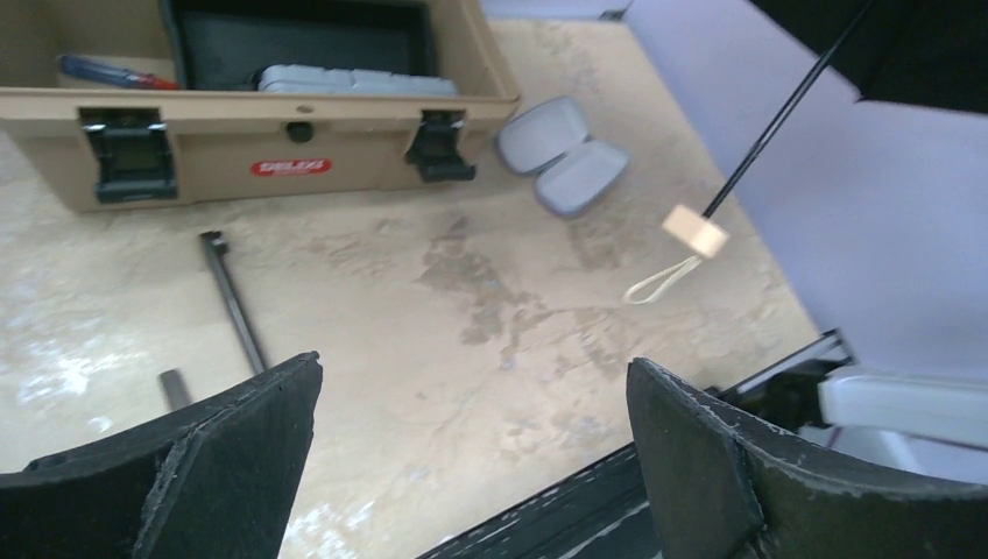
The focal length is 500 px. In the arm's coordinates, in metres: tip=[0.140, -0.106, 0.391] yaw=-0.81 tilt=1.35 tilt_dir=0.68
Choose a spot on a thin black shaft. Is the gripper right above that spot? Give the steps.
Thin black shaft: at (214, 243)
Where the gripper would land: (351, 492)
Error right in the image ≈ -0.165 m
Error up in the image ≈ 0.221 m
Image right, in the arm's axes = (cos(yaw), sin(yaw)) = (cos(-0.81), sin(-0.81)) = (0.689, -0.724)
Image up, in the arm's axes = (-sin(yaw), cos(yaw)) = (0.724, 0.689)
Move = error right × image right + error up × image up = -0.165 × (0.689, -0.724) + 0.221 × (0.724, 0.689) = (0.046, 0.272) m
Goal = tip + move = (0.140, -0.106) + (0.046, 0.272) = (0.186, 0.166) m
Length of the move = √(0.046² + 0.272²) = 0.276 m
Lined up (within 0.02 m)? 0.276 ≥ 0.02, so no
